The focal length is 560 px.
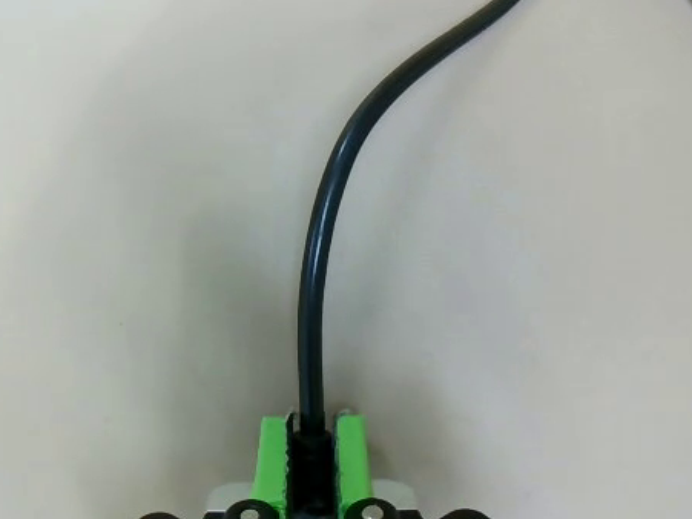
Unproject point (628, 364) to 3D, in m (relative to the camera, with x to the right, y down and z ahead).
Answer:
(0.099, 0.035, 0.175)

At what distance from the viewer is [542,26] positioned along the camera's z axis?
7.02 inches

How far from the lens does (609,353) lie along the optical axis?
0.572 feet

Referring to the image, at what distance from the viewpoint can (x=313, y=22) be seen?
0.172 metres

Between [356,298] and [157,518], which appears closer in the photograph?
[157,518]

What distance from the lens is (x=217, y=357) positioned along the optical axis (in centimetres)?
16.4

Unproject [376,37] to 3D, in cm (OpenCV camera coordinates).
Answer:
(1.1, -7.3, 17.3)

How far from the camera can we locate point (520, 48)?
0.581 feet

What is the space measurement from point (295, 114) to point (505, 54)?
0.075 m

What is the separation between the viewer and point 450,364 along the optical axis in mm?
170

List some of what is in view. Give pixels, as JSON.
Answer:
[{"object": "cable", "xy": [312, 290]}]

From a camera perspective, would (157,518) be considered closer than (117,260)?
Yes

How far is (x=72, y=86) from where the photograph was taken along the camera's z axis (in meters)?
0.164

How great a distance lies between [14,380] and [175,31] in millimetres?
127

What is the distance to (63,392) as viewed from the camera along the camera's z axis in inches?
6.23

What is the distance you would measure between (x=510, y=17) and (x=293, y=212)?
0.338 feet

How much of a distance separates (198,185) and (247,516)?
0.103 m

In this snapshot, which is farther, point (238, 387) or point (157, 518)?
point (238, 387)
